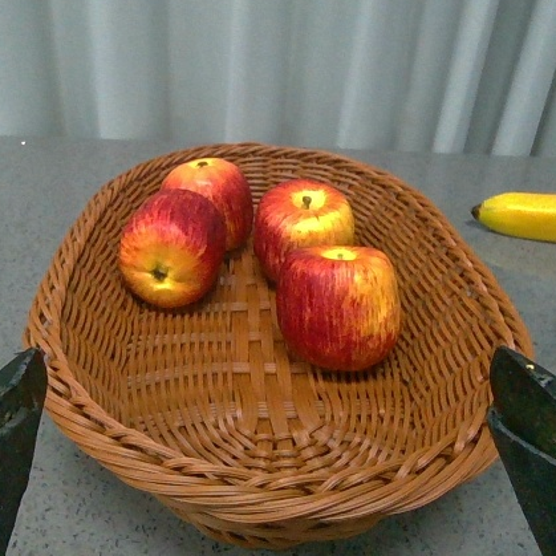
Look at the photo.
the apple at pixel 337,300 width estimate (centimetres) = 6.3
